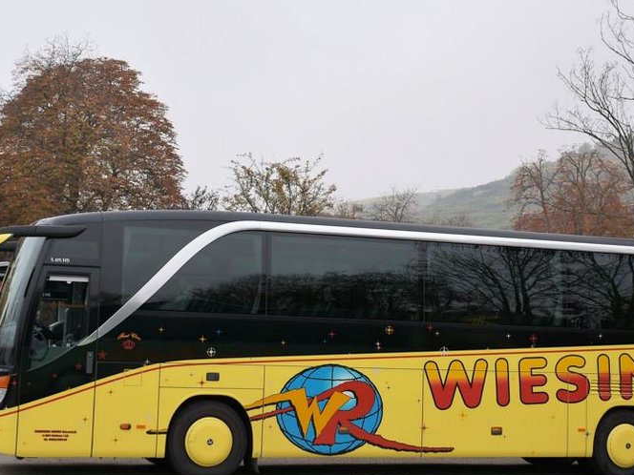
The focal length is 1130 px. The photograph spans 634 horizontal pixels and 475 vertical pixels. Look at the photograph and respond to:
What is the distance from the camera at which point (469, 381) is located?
14991mm

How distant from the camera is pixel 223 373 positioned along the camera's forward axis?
14087 mm

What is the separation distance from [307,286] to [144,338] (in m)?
2.15

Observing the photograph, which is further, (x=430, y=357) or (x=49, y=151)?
(x=49, y=151)

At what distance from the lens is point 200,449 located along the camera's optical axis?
1403 cm

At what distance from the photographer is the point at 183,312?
45.8ft

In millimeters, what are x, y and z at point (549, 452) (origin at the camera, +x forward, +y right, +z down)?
(15515, 3169, 2932)

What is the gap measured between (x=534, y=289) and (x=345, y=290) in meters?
2.74

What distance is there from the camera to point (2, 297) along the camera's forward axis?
47.5ft

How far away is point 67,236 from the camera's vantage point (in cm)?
1398

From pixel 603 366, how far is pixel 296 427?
450 cm

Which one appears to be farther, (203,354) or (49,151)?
(49,151)

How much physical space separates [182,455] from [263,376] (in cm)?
137

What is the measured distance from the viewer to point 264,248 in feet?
47.0

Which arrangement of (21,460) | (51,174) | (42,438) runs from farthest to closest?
1. (51,174)
2. (21,460)
3. (42,438)

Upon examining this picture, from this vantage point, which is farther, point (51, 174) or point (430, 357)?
point (51, 174)

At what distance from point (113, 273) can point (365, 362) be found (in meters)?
3.40

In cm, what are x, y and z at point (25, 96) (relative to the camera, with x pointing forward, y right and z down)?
(4538, -1173, -566)

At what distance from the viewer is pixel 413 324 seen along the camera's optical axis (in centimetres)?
1488

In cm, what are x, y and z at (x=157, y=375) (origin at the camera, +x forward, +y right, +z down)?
(1390, -195, 168)

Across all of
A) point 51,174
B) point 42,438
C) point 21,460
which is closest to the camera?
point 42,438

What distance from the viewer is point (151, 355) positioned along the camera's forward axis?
1391 cm

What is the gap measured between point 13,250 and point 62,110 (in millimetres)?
30233
